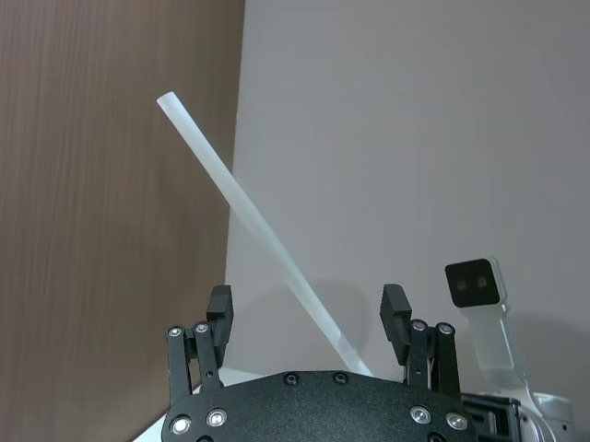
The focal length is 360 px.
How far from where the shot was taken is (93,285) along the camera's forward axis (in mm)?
466

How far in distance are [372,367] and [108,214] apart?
2.065 ft

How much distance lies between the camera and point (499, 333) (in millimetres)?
312

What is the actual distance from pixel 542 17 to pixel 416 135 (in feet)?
1.08

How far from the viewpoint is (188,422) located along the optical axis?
12.5 cm

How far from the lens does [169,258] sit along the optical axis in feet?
2.08

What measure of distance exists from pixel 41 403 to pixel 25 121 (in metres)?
0.31

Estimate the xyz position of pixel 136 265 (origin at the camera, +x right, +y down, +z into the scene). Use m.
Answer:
(-0.239, 0.065, 0.550)

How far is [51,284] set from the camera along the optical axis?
0.40m

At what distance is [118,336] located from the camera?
52.0cm

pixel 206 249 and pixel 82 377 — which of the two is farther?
pixel 206 249

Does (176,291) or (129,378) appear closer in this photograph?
(129,378)

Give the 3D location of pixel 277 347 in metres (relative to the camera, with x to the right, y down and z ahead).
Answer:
(-0.040, 0.293, 0.849)

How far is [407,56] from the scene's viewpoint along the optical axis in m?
0.78

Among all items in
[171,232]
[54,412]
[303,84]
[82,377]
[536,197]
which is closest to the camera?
[54,412]

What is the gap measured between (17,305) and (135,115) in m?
0.29

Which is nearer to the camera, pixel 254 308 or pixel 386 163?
pixel 386 163

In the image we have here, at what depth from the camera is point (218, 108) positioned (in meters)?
0.78

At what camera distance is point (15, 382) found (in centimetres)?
37.1

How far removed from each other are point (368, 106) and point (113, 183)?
55.3 centimetres

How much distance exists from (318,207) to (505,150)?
406 millimetres

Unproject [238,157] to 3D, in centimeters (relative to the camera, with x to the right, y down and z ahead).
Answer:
(-13.3, -15.7, 86.4)

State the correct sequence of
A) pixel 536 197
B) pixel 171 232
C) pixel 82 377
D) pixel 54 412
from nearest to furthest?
pixel 54 412, pixel 82 377, pixel 171 232, pixel 536 197
